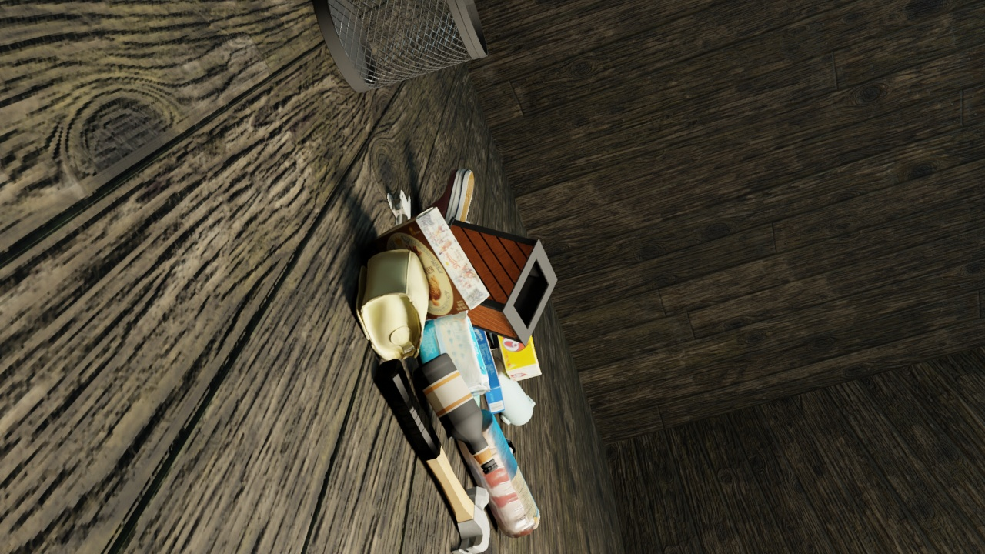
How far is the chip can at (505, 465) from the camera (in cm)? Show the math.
Edges: (482, 410), (538, 523)
True span across the line of sight ≈ 21.2 cm
Apparent span = sqrt((538 - 482)^2 + (523 - 410)^2) = 126 px
Focal length ≈ 710 px
Depth = focal length * true span / apparent span = 710 * 21.2 / 126 = 119.5 cm
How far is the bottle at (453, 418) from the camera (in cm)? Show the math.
Edges: (430, 360), (492, 470)
True span across the line of sight ≈ 18.4 cm
Apparent span = sqrt((492 - 430)^2 + (470 - 360)^2) = 126 px
Depth = focal length * true span / apparent span = 710 * 18.4 / 126 = 103.7 cm
